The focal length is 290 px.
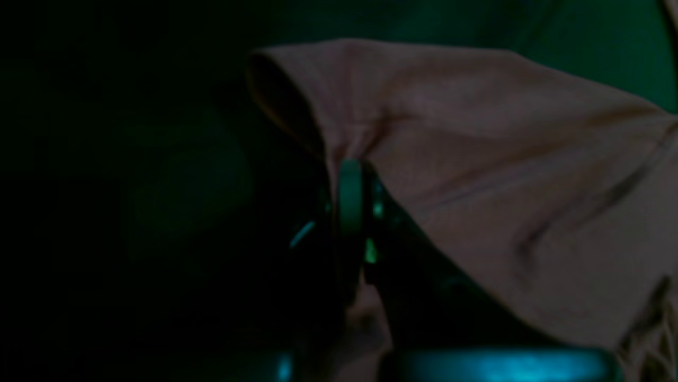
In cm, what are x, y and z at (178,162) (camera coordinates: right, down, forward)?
(-5.9, -1.1, 10.3)

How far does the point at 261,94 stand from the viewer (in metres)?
0.110

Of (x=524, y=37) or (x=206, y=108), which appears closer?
(x=206, y=108)

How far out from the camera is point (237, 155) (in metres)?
0.110

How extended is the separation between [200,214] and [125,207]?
24 millimetres

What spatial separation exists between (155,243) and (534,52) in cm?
22.4

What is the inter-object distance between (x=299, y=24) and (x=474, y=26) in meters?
0.100

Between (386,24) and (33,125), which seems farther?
(386,24)

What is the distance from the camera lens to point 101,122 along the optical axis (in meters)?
0.094

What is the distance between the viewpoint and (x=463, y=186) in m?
0.153

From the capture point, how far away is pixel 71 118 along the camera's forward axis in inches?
3.61

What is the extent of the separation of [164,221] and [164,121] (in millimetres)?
35

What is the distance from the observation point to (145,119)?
9.9 centimetres

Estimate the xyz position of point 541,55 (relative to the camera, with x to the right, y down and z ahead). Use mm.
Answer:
(123, -86, 178)

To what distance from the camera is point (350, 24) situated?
12.7cm

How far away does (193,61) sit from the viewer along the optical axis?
0.338 ft

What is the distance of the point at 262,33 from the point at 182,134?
4.9cm

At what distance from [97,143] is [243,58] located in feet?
0.189

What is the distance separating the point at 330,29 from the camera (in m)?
0.123

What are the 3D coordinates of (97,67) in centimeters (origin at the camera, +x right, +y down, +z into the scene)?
(-8.1, -4.2, 9.3)

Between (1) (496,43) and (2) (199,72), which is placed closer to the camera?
(2) (199,72)
